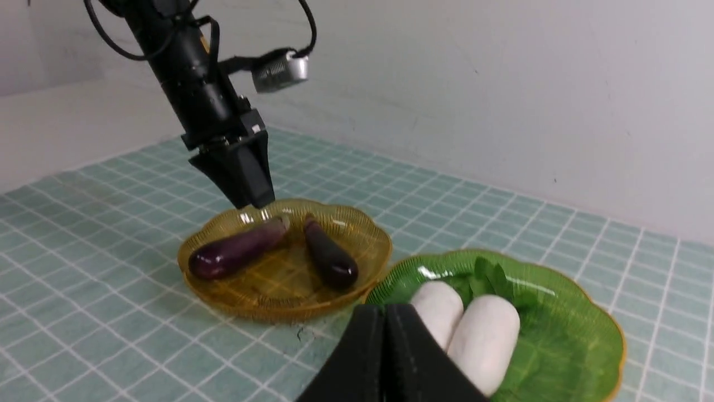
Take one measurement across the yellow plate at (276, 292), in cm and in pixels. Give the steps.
True size ≈ 25.8 cm
Opposite edges: (178, 260), (388, 260)
Size in pixels = 388 - 178 = 210 px
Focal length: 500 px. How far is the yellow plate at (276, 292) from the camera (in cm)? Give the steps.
Depth = focal length × true size / size in pixels = 500 × 25.8 / 210 = 61.4 cm
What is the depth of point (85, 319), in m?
0.58
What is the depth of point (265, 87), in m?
0.54
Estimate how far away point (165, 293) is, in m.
0.62
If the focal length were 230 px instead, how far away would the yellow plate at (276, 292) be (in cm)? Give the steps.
Depth = focal length × true size / size in pixels = 230 × 25.8 / 210 = 28.3 cm
